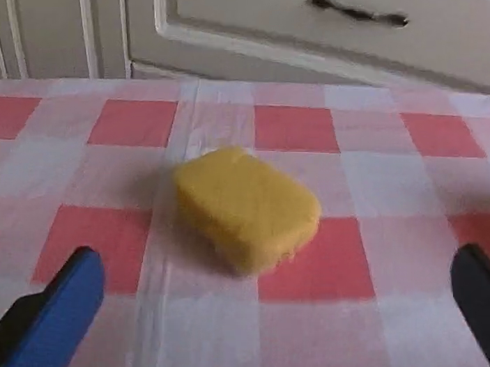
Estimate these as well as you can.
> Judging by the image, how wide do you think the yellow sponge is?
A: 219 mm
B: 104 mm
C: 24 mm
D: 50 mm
D
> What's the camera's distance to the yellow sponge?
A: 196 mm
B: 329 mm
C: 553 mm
A
